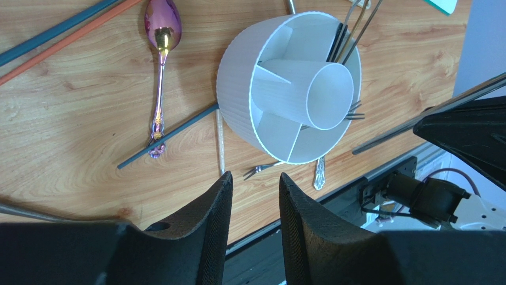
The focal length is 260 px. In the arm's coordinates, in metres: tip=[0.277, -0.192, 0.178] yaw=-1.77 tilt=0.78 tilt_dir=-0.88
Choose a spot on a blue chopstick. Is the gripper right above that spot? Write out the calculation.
Blue chopstick: at (53, 32)
Going straight down, the gripper lands at: (175, 123)
Gap right in the picture ≈ -0.095 m
Gap up in the picture ≈ 0.087 m
Picture right, in the arm's axes = (cos(yaw), sin(yaw)) = (cos(-1.77), sin(-1.77)) = (-0.198, -0.980)
Picture up, in the arm's axes = (-sin(yaw), cos(yaw)) = (0.980, -0.198)
Move = gap right × picture right + gap up × picture up = -0.095 × (-0.198, -0.980) + 0.087 × (0.980, -0.198) = (0.104, 0.076) m
Target = tip + move = (0.277, -0.192) + (0.104, 0.076) = (0.381, -0.116) m
Distance to move = √(0.104² + 0.076²) = 0.129 m
Lined up (within 0.02 m)? 0.129 ≥ 0.02, so no
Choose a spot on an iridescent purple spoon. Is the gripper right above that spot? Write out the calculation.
Iridescent purple spoon: at (162, 20)
Going straight down, the gripper lands at: (175, 123)
Gap right in the picture ≈ -0.008 m
Gap up in the picture ≈ 0.104 m
Picture right, in the arm's axes = (cos(yaw), sin(yaw)) = (cos(-1.77), sin(-1.77)) = (-0.198, -0.980)
Picture up, in the arm's axes = (-sin(yaw), cos(yaw)) = (0.980, -0.198)
Move = gap right × picture right + gap up × picture up = -0.008 × (-0.198, -0.980) + 0.104 × (0.980, -0.198) = (0.104, -0.013) m
Target = tip + move = (0.277, -0.192) + (0.104, -0.013) = (0.381, -0.205) m
Distance to move = √(0.104² + (-0.013)²) = 0.105 m
Lined up (within 0.02 m)? 0.105 ≥ 0.02, so no
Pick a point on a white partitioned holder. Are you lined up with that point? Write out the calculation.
White partitioned holder: at (292, 38)
Going straight down, the gripper lands at: (175, 123)
Gap right in the picture ≈ 0.123 m
Gap up in the picture ≈ 0.092 m
Picture right, in the arm's axes = (cos(yaw), sin(yaw)) = (cos(-1.77), sin(-1.77)) = (-0.198, -0.980)
Picture up, in the arm's axes = (-sin(yaw), cos(yaw)) = (0.980, -0.198)
Move = gap right × picture right + gap up × picture up = 0.123 × (-0.198, -0.980) + 0.092 × (0.980, -0.198) = (0.066, -0.139) m
Target = tip + move = (0.277, -0.192) + (0.066, -0.139) = (0.343, -0.331) m
Distance to move = √(0.066² + (-0.139)²) = 0.154 m
Lined up (within 0.02 m)? 0.154 ≥ 0.02, so no
